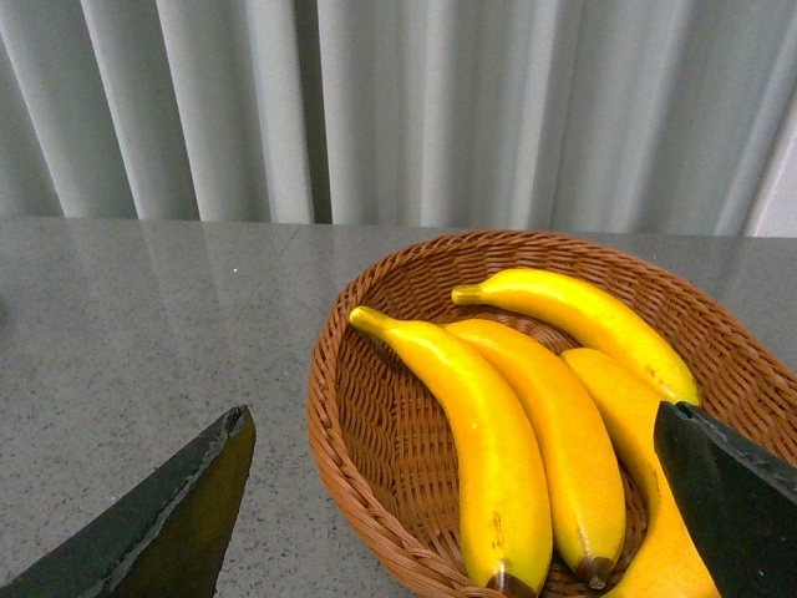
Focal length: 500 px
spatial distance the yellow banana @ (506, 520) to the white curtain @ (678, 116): 55.5 centimetres.
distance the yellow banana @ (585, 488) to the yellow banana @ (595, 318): 16.0 centimetres.
